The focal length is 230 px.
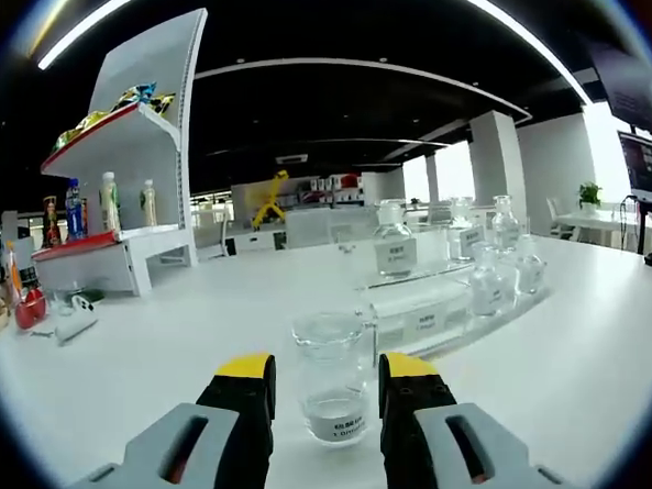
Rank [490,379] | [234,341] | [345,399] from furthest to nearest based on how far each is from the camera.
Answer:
1. [234,341]
2. [490,379]
3. [345,399]

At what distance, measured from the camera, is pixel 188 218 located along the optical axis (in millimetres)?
778

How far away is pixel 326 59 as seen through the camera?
6.968ft

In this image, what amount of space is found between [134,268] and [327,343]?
0.58 metres

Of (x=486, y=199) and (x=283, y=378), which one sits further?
(x=486, y=199)

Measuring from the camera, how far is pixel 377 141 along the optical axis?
476.7 cm

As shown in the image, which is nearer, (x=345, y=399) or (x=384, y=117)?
(x=345, y=399)

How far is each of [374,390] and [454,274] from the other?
0.16 metres

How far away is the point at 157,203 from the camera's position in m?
0.69

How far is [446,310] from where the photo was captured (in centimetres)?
21.0

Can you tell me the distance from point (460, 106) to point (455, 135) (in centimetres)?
114.6

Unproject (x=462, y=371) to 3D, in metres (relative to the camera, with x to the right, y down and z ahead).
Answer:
(0.126, 0.118, 0.164)

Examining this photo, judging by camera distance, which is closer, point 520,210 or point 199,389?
point 199,389

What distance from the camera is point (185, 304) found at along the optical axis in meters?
0.40

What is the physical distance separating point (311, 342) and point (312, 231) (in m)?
0.98

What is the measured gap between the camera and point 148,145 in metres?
0.61

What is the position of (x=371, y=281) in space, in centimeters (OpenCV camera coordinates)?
(4.8, 4.0, 24.1)

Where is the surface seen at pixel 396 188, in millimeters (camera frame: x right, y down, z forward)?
(1762, -1401, 5508)

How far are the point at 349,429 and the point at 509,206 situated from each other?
0.38 m

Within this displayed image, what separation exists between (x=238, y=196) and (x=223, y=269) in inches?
188.01

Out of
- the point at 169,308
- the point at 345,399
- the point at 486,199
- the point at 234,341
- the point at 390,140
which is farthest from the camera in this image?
the point at 390,140

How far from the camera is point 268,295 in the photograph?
0.44 metres

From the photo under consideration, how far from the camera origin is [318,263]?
690 millimetres
